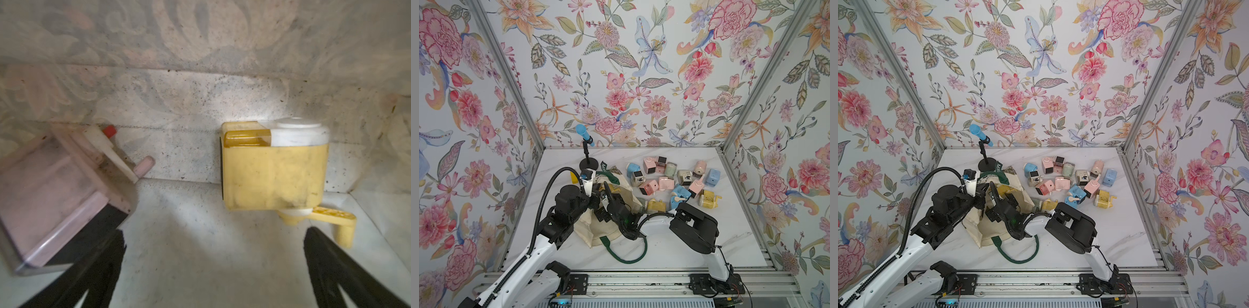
[INFO] pre-approach end effector alignment for the pink pencil sharpener @ (43, 192): Left: 10.9 cm, up: 0.8 cm.
[INFO] remaining gripper advance to the pink pencil sharpener @ (43, 192): 2.6 cm.
